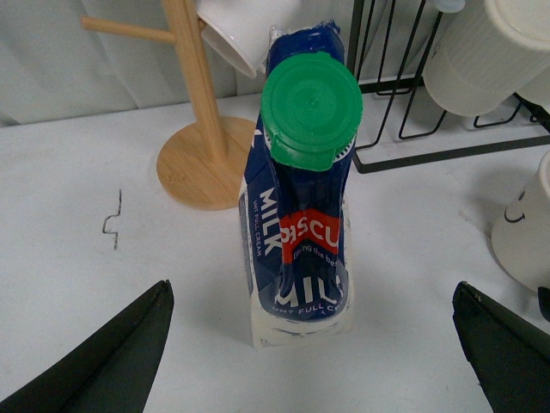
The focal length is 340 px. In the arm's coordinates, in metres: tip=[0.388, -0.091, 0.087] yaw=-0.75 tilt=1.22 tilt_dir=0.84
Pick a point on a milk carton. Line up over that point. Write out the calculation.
Milk carton: pixel (301, 224)
Going straight down, the gripper lands at: (293, 403)
Gap right in the image ≈ 0.000 m
Gap up in the image ≈ 0.022 m
Image right, in the arm's axes = (cos(yaw), sin(yaw)) = (cos(-0.75), sin(-0.75)) = (0.732, -0.682)
Image up, in the arm's axes = (-sin(yaw), cos(yaw)) = (0.682, 0.732)
Move = gap right × image right + gap up × image up = 0.000 × (0.732, -0.682) + 0.022 × (0.682, 0.732) = (0.015, 0.016) m
Goal = tip + move = (0.388, -0.091) + (0.015, 0.016) = (0.403, -0.075) m
Distance to move = √(0.015² + 0.016²) = 0.022 m
Lined up already (within 0.02 m)? 0.022 ≥ 0.02, so no
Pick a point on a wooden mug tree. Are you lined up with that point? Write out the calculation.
Wooden mug tree: pixel (193, 103)
Going straight down, the gripper lands at: (293, 403)
Gap right in the image ≈ -0.079 m
Gap up in the image ≈ 0.201 m
Image right, in the arm's axes = (cos(yaw), sin(yaw)) = (cos(-0.75), sin(-0.75)) = (0.732, -0.682)
Image up, in the arm's axes = (-sin(yaw), cos(yaw)) = (0.682, 0.732)
Move = gap right × image right + gap up × image up = -0.079 × (0.732, -0.682) + 0.201 × (0.682, 0.732) = (0.079, 0.201) m
Goal = tip + move = (0.388, -0.091) + (0.079, 0.201) = (0.467, 0.110) m
Distance to move = √(0.079² + 0.201²) = 0.216 m
Lined up (within 0.02 m)? 0.216 ≥ 0.02, so no
